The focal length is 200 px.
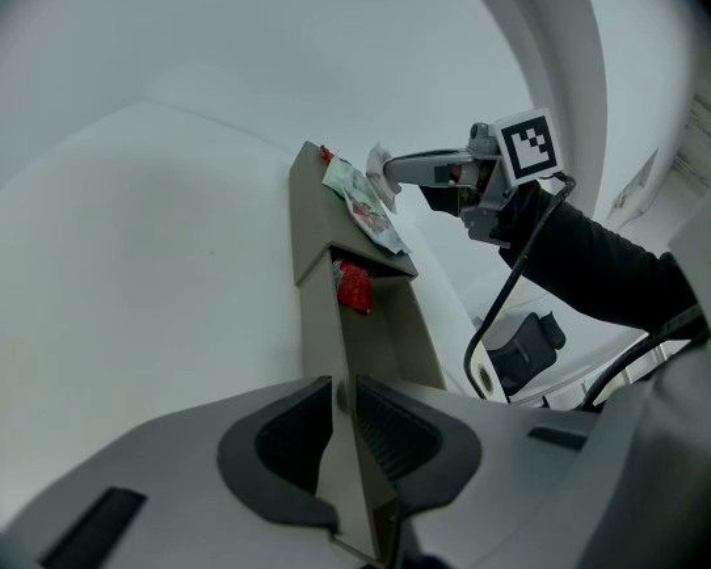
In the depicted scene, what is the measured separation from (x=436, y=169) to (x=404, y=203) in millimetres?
422

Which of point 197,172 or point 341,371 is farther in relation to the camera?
point 197,172

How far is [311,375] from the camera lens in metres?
0.143

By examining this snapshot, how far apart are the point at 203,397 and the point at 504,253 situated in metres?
0.341

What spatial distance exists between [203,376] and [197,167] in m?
0.245

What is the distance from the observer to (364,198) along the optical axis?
0.741ft

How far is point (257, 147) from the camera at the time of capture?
302 millimetres

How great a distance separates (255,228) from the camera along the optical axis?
19.5 centimetres

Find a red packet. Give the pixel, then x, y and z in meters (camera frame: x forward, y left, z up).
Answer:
(353, 285), at (0.208, 0.002, -0.001)

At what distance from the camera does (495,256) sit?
103.4 cm

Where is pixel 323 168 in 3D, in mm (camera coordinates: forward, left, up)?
(229, 40, 149)

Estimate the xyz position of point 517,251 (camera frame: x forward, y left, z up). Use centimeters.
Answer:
(21.2, -20.5, 4.1)

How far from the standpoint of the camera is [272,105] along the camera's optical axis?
28.7 centimetres

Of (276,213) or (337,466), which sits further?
(276,213)

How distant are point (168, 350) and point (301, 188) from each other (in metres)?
0.227

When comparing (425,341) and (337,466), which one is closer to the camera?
(337,466)

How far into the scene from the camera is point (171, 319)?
102 mm

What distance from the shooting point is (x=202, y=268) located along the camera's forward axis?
0.135m
